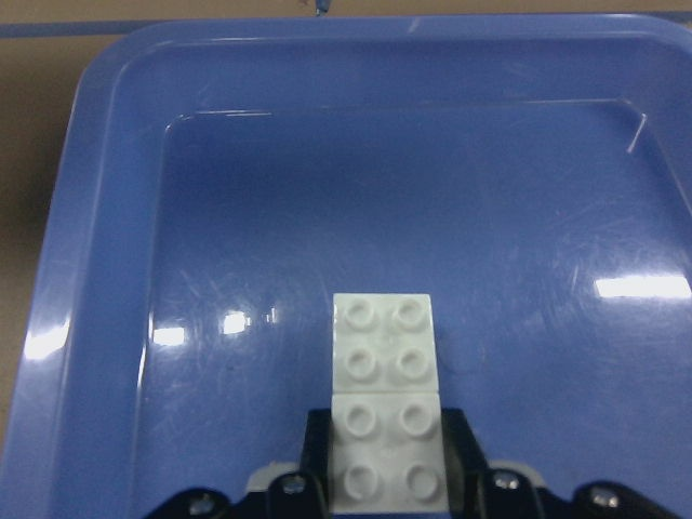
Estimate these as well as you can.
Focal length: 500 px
Quick one: depth of the tray at (x=76, y=216)? Tell me briefly.
Its depth is about 15.8 cm.
From where this photo was taken, how far away is the spot at pixel (x=421, y=138)? Tell me briefly.
Close to 22.1 cm.
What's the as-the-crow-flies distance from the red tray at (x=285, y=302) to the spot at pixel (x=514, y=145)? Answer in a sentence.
I can't answer that: there isn't a red tray in the photo.
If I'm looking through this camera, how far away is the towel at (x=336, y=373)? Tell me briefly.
This photo doesn't show any towel.
